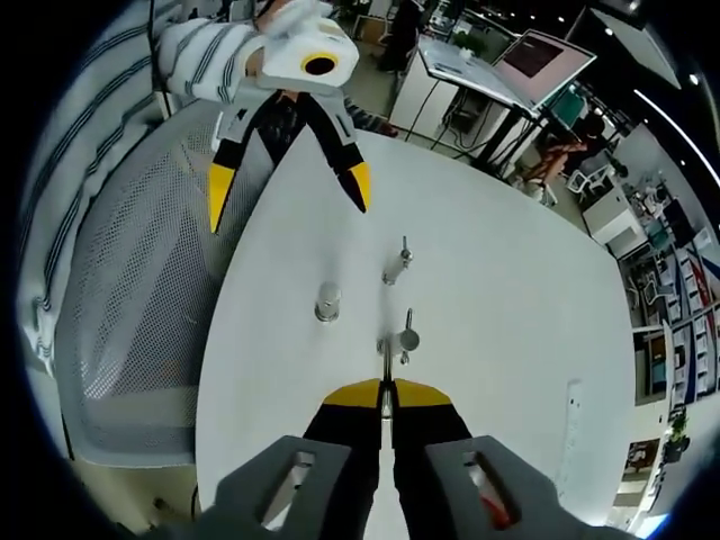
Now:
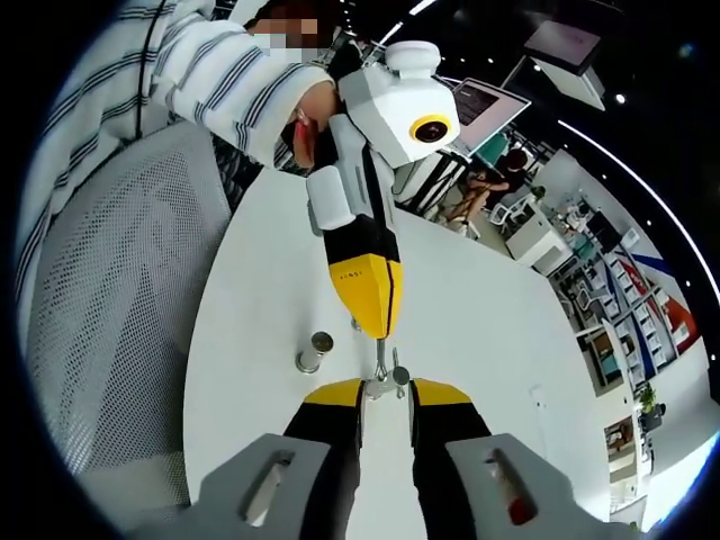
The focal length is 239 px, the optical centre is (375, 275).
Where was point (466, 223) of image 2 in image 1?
[543, 186]
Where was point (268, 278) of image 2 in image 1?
[302, 228]
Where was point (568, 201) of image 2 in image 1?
[647, 182]
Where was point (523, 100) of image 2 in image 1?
[588, 54]
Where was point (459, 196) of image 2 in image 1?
[537, 157]
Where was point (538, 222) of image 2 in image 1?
[616, 197]
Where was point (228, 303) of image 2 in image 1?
[261, 251]
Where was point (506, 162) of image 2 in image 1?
[585, 127]
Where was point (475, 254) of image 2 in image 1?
[540, 219]
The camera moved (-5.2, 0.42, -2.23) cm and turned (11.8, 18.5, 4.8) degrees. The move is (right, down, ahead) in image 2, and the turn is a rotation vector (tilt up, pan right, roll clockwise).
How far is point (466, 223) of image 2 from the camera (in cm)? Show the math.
Same point in image 1: (543, 186)
Lens distortion: too large to triangulate
Depth ≈ 210.4 cm
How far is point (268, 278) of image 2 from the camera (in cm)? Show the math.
Same point in image 1: (302, 228)
Lens distortion: too large to triangulate
Depth ≈ 27.4 cm
